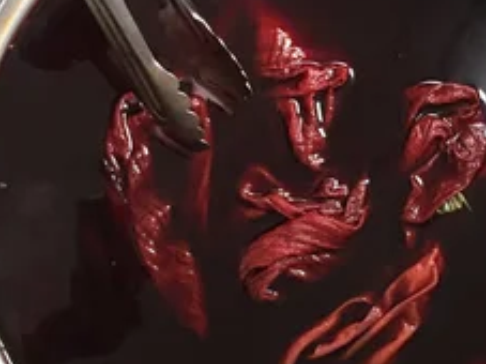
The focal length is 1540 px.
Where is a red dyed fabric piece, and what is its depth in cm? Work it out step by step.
Pixel: (153, 210)
Opposite edges: (120, 97), (200, 335)
Apparent size = √((200 - 120)² + (335 - 97)²) = 251 px
Real size ≈ 15.1 cm
Depth = focal length · real size / apparent size = 1540 · 15.1 / 251 = 92.6 cm
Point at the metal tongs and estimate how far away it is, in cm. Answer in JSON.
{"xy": [127, 31], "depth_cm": 81.9}
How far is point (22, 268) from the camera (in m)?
0.924
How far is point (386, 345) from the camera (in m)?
0.934
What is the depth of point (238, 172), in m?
0.939
